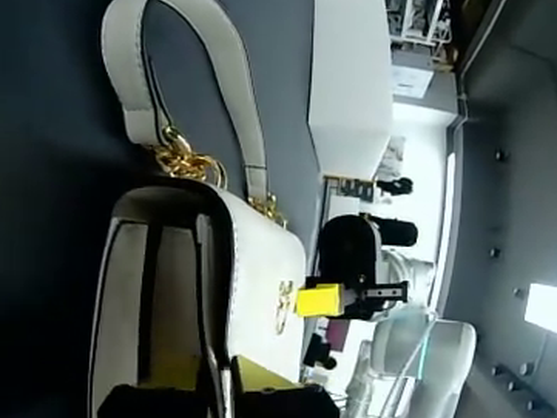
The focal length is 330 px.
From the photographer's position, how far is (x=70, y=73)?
0.080 meters

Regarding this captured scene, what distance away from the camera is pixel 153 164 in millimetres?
133

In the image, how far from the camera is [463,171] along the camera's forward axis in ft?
15.964

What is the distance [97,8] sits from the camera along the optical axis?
8.5 cm

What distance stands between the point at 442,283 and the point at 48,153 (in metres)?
5.745

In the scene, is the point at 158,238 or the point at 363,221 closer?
the point at 158,238

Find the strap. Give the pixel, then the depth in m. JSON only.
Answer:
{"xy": [230, 64], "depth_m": 0.179}

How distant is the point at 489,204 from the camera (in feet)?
13.727

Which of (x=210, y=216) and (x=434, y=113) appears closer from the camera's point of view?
(x=210, y=216)

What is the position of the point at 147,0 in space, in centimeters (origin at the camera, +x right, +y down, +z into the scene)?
(-3.8, -7.0, 8.5)

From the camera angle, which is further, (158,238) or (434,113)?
(434,113)

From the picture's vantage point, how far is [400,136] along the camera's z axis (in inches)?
218.63

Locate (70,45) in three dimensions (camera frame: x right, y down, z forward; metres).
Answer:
(-0.061, -0.054, 0.077)

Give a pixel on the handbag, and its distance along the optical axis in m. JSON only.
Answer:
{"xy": [187, 295], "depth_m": 0.105}

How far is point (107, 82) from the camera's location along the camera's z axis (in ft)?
0.321

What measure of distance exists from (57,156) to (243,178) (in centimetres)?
17.1

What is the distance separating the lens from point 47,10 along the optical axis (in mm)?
64

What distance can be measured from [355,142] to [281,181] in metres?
0.225

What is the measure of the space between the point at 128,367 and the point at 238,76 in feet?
0.550
